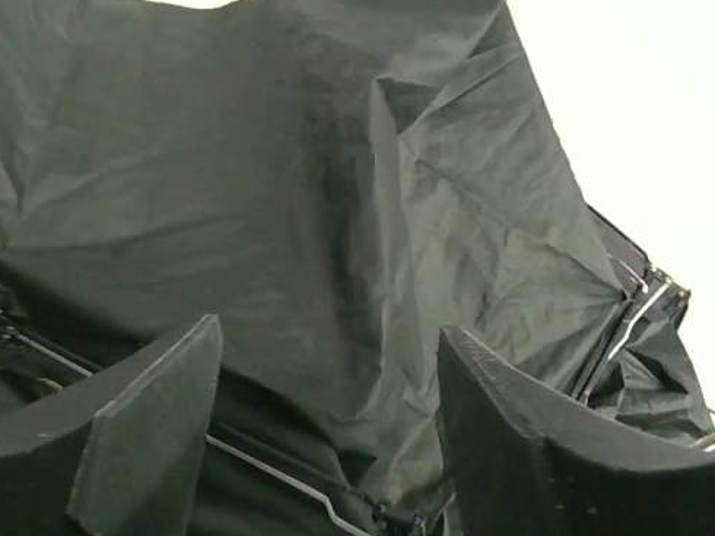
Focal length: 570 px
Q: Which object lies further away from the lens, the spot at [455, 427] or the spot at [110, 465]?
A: The spot at [455, 427]
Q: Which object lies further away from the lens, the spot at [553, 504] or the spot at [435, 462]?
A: The spot at [435, 462]
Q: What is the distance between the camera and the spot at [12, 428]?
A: About 7.6 cm
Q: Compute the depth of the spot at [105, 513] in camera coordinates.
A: About 7.8 cm
